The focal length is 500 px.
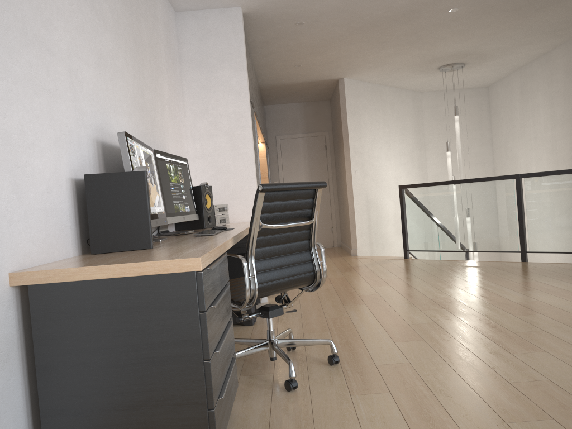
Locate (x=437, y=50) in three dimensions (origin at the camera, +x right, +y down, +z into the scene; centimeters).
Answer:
(196, -213, 642)

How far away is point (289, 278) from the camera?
2.55 metres

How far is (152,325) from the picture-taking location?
5.02ft

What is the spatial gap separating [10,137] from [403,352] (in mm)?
2204

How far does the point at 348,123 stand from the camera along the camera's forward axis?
295 inches

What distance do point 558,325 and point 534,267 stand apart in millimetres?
2375

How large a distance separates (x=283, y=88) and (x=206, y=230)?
5.27 meters

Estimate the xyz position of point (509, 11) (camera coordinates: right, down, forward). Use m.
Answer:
(2.34, -2.13, 5.19)

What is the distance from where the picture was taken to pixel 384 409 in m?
2.07

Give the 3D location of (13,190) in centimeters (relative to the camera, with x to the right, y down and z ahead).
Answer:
(-88, -8, 159)

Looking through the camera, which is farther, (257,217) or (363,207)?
(363,207)

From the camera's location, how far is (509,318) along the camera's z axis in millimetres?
3309

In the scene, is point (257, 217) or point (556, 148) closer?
point (257, 217)

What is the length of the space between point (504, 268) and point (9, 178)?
16.2 ft

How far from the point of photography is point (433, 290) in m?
4.46

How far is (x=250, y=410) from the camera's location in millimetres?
2169

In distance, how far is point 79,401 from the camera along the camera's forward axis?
154 centimetres

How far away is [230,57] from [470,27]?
289cm

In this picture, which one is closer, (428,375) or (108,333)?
(108,333)

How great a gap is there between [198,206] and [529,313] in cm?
246

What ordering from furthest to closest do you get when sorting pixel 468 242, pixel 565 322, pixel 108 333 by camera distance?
pixel 468 242 > pixel 565 322 > pixel 108 333

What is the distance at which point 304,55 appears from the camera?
613 centimetres

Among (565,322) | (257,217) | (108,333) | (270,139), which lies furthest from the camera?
(270,139)
